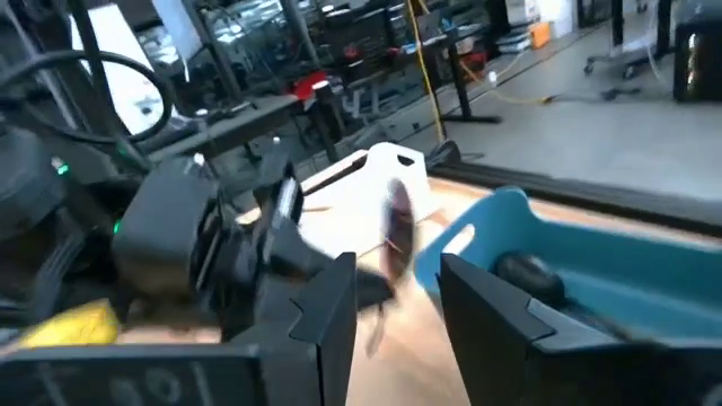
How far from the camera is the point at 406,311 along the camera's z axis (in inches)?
14.08

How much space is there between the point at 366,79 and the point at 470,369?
2338 millimetres

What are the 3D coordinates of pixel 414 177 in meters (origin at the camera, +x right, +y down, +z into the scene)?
(0.060, -0.033, 0.468)

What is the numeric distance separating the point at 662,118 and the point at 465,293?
113.68 inches

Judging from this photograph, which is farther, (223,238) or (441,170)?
(441,170)

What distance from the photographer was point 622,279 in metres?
0.290

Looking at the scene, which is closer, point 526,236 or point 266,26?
point 526,236

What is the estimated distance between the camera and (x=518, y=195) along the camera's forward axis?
331 mm

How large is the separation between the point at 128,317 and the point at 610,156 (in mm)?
2459

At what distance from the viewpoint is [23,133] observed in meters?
0.169

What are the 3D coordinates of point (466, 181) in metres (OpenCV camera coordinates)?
(0.146, -0.033, 0.544)

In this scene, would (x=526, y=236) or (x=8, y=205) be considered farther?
(x=526, y=236)

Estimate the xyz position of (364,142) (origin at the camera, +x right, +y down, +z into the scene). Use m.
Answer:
(-0.027, -0.595, 3.596)

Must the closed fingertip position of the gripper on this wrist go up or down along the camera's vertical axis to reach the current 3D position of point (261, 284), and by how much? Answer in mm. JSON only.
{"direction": "down", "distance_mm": 26}

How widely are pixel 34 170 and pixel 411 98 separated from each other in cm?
385.0

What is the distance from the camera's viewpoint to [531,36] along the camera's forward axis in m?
4.587

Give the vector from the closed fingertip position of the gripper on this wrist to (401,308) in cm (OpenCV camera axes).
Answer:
(2.3, 8.6, 25.5)

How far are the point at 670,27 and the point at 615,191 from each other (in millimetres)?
3518

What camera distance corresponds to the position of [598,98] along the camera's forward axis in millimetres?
2839

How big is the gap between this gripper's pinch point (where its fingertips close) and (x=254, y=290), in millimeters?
121

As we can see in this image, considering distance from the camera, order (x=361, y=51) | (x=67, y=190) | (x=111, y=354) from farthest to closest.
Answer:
(x=361, y=51)
(x=67, y=190)
(x=111, y=354)

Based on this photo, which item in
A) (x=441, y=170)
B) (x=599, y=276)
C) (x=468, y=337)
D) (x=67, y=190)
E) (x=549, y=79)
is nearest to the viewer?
(x=468, y=337)

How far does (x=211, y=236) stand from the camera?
0.196m

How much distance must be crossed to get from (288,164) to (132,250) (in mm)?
119

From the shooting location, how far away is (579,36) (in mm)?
4514

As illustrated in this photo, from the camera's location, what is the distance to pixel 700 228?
31.3 cm

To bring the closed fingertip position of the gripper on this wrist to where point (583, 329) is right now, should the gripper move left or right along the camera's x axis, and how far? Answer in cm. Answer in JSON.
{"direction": "right", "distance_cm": 2.7}
